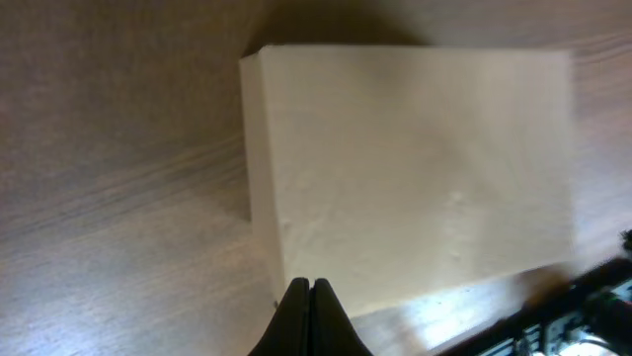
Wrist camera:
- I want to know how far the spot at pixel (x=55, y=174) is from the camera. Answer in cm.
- Its depth is about 21.8 centimeters.
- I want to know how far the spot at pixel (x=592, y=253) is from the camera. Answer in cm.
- Its depth is about 45.5 centimeters.
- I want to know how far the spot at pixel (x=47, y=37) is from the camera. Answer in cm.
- Its depth is about 19.7 centimeters.
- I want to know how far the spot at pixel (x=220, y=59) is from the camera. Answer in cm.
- Its depth is about 23.2 centimeters.
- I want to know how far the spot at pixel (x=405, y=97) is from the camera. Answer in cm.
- Its depth is about 17.3 centimeters.
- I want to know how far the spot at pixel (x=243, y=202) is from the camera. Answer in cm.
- Its depth is about 26.8 centimeters.
